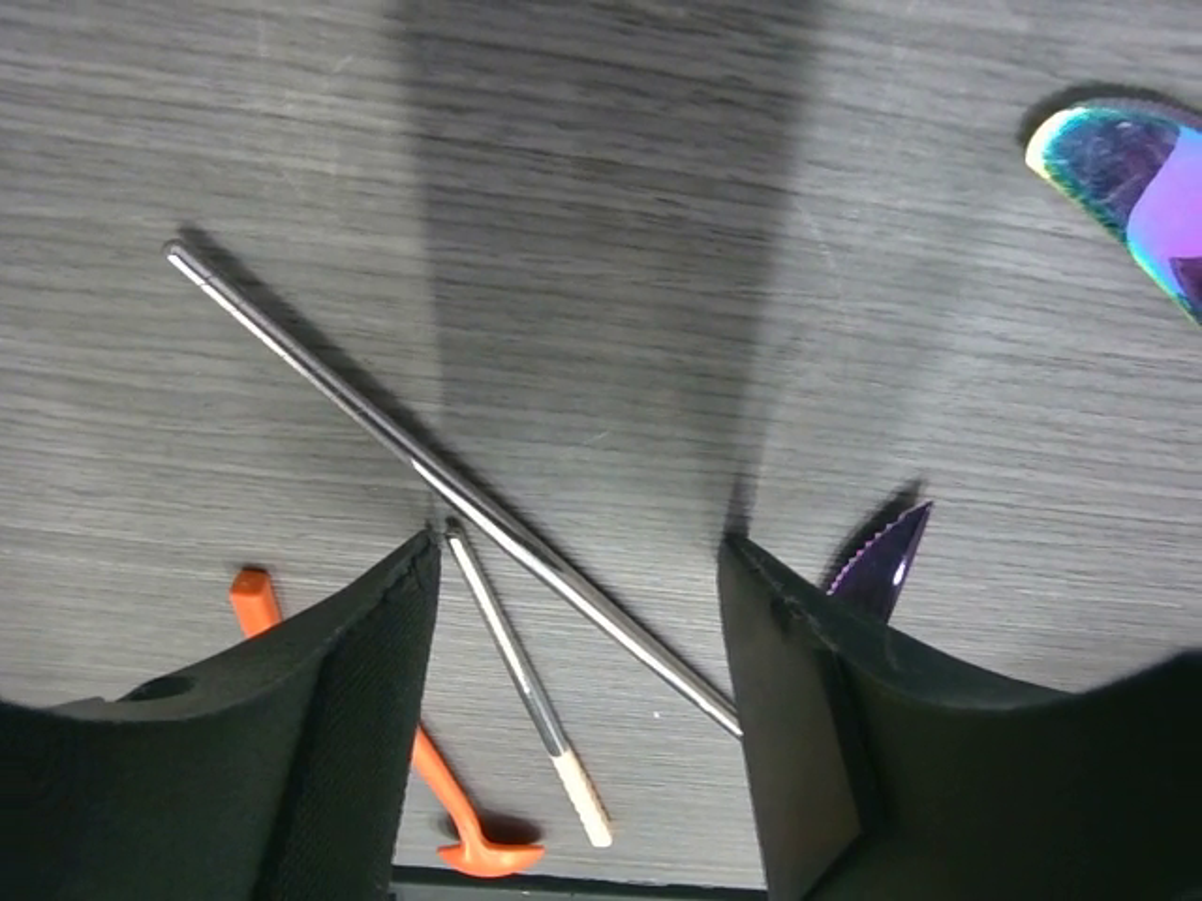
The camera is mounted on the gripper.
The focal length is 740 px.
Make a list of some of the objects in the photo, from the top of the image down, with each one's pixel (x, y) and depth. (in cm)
- iridescent metal spoon: [1133, 164]; 8.7 cm
- metal straw: [504, 528]; 14.3 cm
- purple metal knife: [872, 579]; 15.1 cm
- orange plastic spoon: [256, 609]; 16.0 cm
- metal stick with white tip: [539, 708]; 20.0 cm

